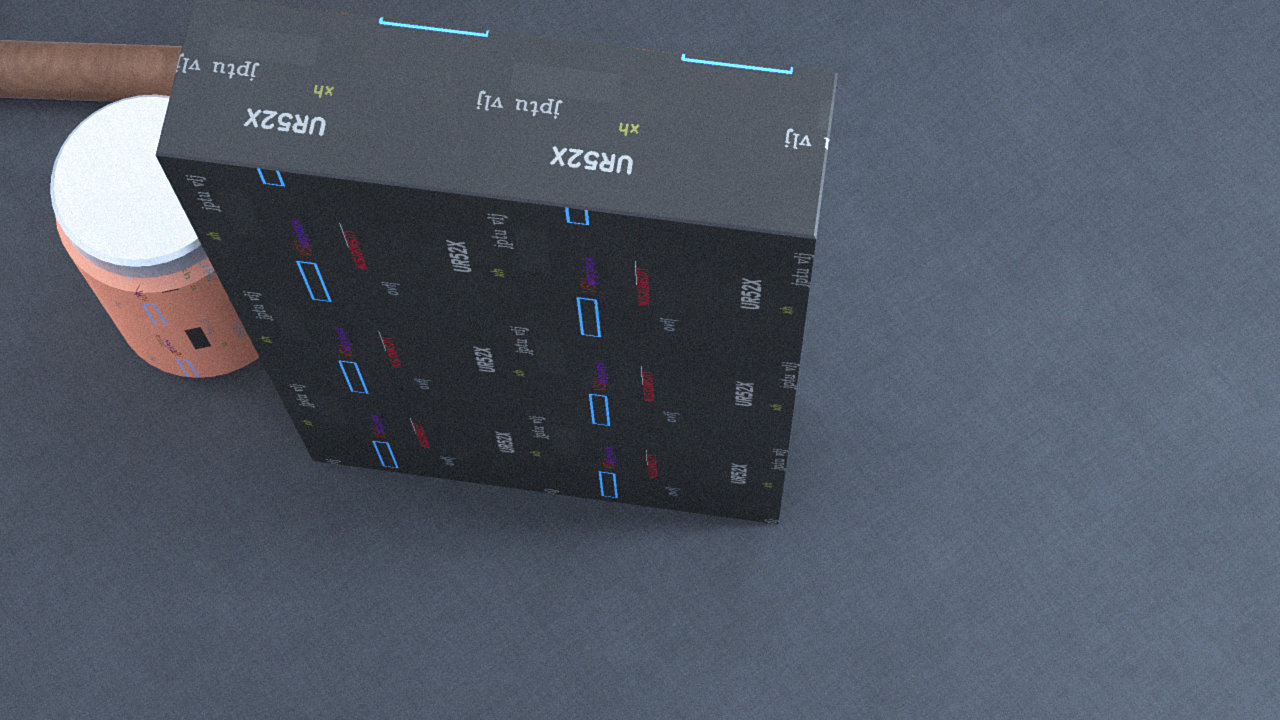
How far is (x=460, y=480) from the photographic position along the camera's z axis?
0.908 meters

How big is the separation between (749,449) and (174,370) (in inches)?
10.04

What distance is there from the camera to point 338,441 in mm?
882

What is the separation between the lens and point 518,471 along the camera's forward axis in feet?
2.901

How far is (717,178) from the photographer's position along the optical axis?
0.637 metres

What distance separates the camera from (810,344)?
3.043 ft

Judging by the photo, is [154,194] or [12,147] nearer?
[154,194]

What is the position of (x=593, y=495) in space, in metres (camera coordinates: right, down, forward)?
(-0.019, 0.055, 0.900)

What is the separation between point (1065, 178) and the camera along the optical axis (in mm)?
952

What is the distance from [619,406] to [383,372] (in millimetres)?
85

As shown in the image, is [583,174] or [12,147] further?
[12,147]

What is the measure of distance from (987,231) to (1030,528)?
0.431 feet

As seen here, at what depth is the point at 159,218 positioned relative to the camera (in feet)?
2.701

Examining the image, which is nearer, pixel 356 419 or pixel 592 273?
pixel 592 273

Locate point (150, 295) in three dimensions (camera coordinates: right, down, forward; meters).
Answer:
(-0.184, -0.024, 0.837)

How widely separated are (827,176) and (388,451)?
0.739 ft

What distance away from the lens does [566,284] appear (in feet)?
2.265
